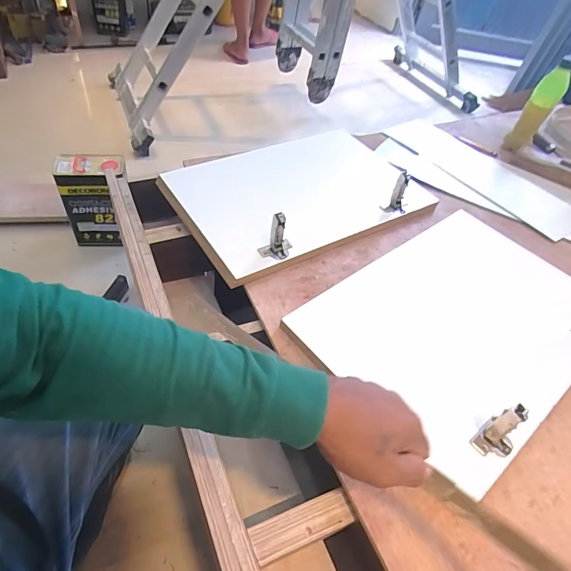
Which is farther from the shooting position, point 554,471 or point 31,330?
point 554,471

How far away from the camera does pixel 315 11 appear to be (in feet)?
7.400

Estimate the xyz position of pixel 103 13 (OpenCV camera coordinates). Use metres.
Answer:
(-0.947, -1.405, 1.902)

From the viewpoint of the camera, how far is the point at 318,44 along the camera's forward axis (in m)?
1.504

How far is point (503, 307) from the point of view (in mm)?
678

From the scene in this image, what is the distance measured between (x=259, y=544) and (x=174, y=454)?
357mm

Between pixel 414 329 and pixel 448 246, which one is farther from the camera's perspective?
pixel 448 246

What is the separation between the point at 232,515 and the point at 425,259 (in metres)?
0.528

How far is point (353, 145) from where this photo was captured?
0.901 meters

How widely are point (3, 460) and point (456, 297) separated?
675mm

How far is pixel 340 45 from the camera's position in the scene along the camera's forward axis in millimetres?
1532

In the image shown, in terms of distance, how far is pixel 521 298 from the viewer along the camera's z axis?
69.9cm

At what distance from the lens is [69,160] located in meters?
0.905

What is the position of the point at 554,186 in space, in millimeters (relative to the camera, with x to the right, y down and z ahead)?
(624, -231, 991)

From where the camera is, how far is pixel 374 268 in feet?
2.242

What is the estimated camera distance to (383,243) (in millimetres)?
771

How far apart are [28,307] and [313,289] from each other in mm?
462

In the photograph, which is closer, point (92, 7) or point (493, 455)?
point (493, 455)

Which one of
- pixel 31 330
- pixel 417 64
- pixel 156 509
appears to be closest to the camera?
pixel 31 330

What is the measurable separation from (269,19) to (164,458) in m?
2.400

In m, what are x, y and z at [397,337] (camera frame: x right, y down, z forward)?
(0.167, 0.081, 0.608)

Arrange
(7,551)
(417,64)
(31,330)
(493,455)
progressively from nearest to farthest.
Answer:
(31,330) → (7,551) → (493,455) → (417,64)

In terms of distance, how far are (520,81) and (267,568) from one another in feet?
7.569
